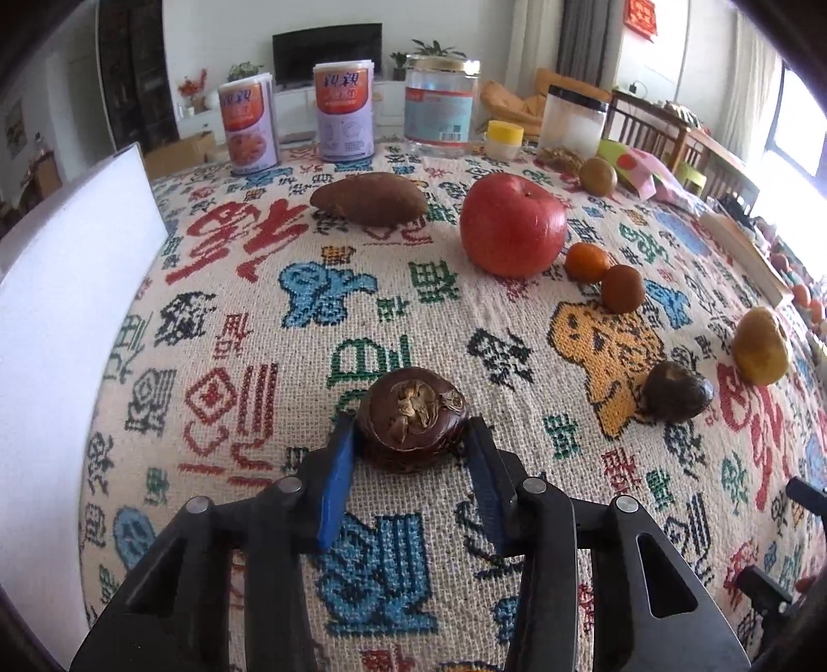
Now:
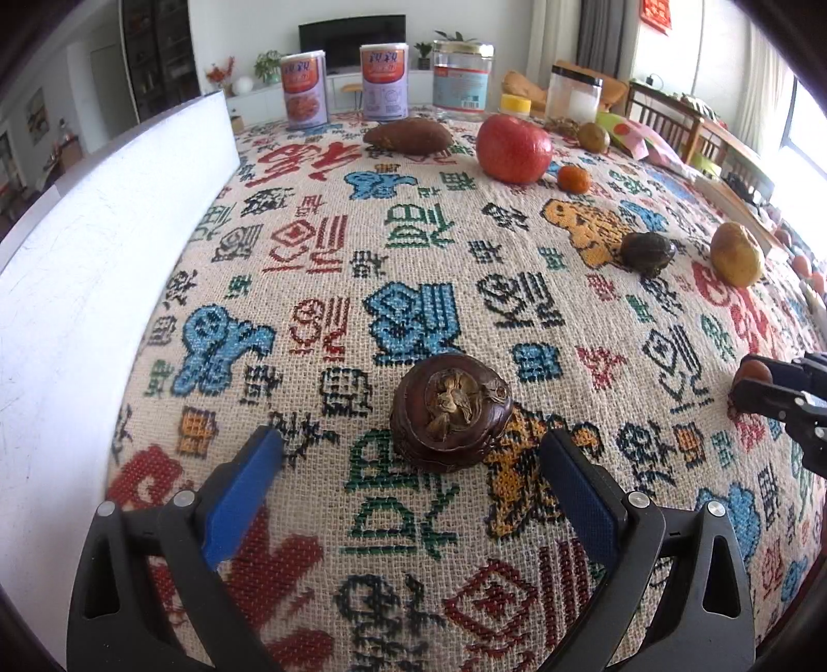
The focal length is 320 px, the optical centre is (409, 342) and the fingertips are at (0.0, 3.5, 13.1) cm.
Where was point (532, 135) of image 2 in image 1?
[541, 210]
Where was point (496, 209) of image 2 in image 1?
[489, 342]
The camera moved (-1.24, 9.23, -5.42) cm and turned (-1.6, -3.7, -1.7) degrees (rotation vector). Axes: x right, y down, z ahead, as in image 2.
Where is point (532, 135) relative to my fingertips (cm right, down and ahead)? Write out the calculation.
In image 1: (541, 210)
Lens distortion: too large to triangulate
Estimated depth ~ 20.3 cm
Right of the camera ~ 9.9 cm
Down from the camera ~ -16.6 cm
Offset = (right, down, depth) - fingertips = (9.9, -16.6, 20.3) - (0.0, 3.5, 13.1) = (9.9, -20.1, 7.2) cm
Is that point where the fingertips would close? no
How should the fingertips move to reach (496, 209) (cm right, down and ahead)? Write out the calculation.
In image 1: (489, 342)
Lens distortion: too large to triangulate
Estimated depth ~ 21.0 cm
Right of the camera ~ 6.3 cm
Down from the camera ~ -9.6 cm
Offset = (right, down, depth) - fingertips = (6.3, -9.6, 21.0) - (0.0, 3.5, 13.1) = (6.3, -13.1, 7.9) cm
Is that point where the fingertips would close? no
